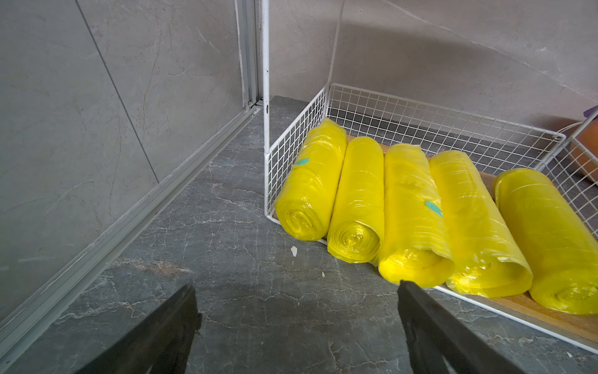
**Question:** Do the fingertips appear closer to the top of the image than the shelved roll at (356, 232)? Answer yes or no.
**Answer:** No

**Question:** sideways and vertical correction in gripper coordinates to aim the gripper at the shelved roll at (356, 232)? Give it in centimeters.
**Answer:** Right: 4.7 centimeters, then down: 2.6 centimeters

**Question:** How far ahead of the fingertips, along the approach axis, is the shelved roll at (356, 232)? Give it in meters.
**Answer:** 0.071 meters

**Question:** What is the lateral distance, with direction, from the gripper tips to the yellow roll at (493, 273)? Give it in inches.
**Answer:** Right: 6.0 inches

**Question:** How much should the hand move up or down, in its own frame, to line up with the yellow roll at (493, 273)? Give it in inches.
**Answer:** Down: 1.9 inches

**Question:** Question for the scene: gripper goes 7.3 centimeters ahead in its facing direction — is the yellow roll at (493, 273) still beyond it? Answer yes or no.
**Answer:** No

